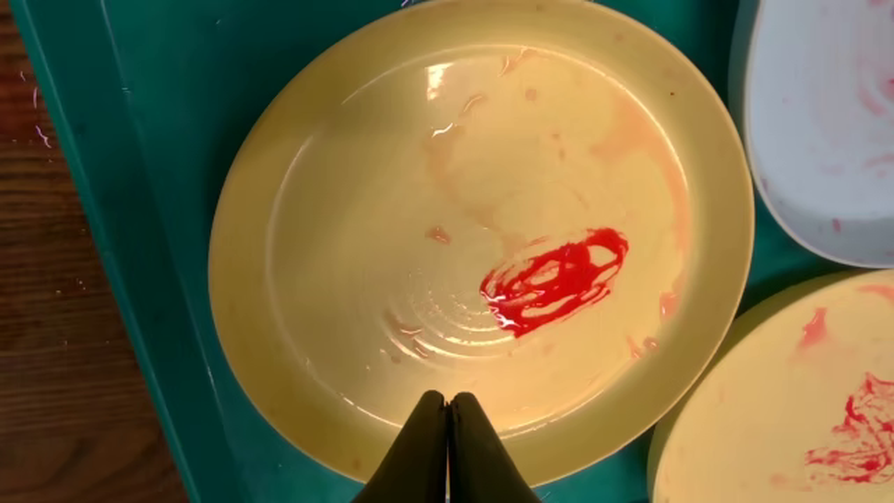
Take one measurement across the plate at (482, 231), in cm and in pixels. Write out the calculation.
Actual size ≈ 18.2 cm
Edges: (211, 242), (750, 242)
Size in the image = 750 - 211 = 539 px
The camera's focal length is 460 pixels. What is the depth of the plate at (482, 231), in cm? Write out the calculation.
Distance = focal length × actual size / size in the image = 460 × 18.2 / 539 = 15.5 cm
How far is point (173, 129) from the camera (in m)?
0.142
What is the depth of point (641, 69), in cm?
14.1
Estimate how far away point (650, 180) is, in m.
0.166
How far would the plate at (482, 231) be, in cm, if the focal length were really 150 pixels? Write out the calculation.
Distance = focal length × actual size / size in the image = 150 × 18.2 / 539 = 5.1 cm
